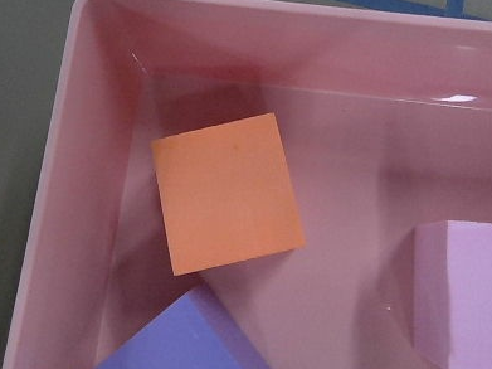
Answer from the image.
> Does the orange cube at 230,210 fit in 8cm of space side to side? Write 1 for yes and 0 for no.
1
